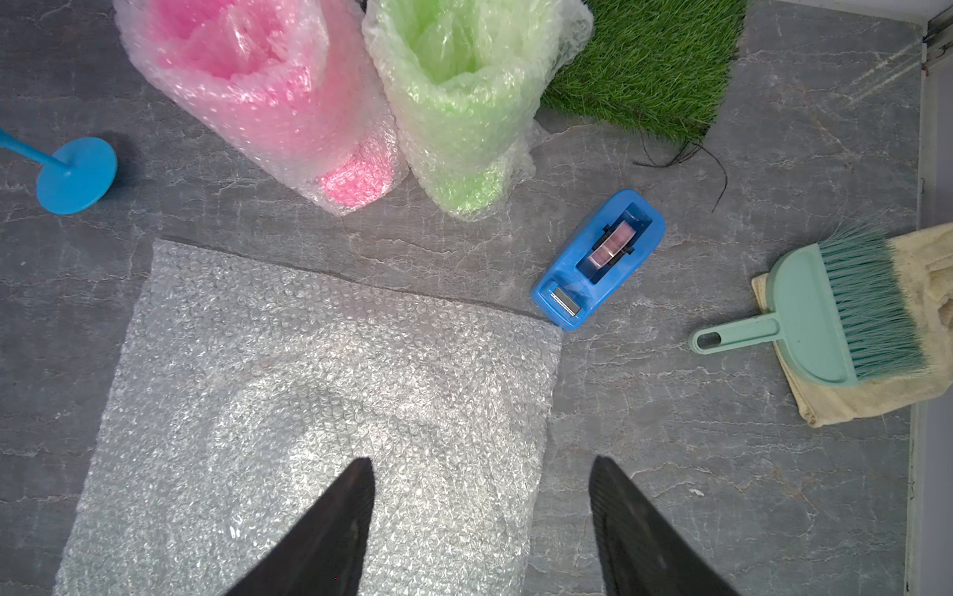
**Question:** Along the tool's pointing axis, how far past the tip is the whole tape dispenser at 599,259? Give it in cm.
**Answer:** Roughly 19.2 centimeters ahead of the tips.

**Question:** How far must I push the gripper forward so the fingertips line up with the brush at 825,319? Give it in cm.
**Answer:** 19.7 centimeters or so.

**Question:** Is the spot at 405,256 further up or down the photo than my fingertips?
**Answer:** In the photo, the spot at 405,256 appears further up.

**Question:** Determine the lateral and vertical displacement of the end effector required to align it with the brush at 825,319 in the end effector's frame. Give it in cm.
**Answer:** You'd move 30.8 centimeters to the right and 6.8 centimeters down.

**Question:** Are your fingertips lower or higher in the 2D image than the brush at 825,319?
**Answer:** In the 2D image, the fingertips appear lower than the brush at 825,319.

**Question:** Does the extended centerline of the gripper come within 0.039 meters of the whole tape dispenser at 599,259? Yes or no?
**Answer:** No

